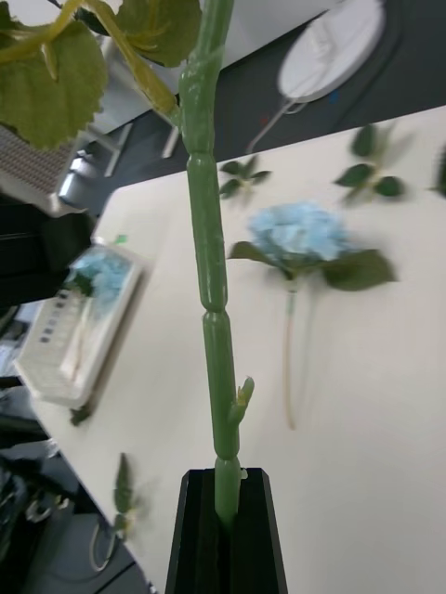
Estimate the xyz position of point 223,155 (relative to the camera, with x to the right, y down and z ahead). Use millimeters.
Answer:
(31, -864, 2200)

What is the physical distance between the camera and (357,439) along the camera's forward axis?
15.28 inches

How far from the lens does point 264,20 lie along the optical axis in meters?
2.06

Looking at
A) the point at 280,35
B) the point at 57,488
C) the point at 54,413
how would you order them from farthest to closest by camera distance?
the point at 280,35 → the point at 57,488 → the point at 54,413

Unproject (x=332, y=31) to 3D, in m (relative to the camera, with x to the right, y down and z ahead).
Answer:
(0.565, -1.330, 1.793)

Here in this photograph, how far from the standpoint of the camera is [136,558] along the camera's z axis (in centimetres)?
55.9

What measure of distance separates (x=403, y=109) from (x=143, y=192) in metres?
1.08

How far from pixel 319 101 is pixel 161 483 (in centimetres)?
180.0

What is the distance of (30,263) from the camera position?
23.1 centimetres

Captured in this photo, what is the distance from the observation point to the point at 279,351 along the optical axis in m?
0.50

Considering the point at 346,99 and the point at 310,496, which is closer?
the point at 310,496

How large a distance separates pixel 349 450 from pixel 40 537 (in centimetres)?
255.7

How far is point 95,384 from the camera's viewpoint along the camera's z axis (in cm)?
84.0

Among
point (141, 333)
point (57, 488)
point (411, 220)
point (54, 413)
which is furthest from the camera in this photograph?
point (57, 488)

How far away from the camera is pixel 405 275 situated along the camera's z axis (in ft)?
1.35

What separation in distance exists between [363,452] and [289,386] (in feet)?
0.39

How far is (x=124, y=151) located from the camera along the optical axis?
137.04 inches

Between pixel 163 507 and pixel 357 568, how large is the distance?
30.8 cm

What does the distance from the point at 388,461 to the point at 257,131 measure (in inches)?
78.45

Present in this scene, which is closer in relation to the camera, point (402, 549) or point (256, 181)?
point (402, 549)

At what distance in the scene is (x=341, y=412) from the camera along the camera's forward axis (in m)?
0.41

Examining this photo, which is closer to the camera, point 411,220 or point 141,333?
point 411,220

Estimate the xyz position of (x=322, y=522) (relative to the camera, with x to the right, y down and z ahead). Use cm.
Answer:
(11.1, 23.9, 38.3)
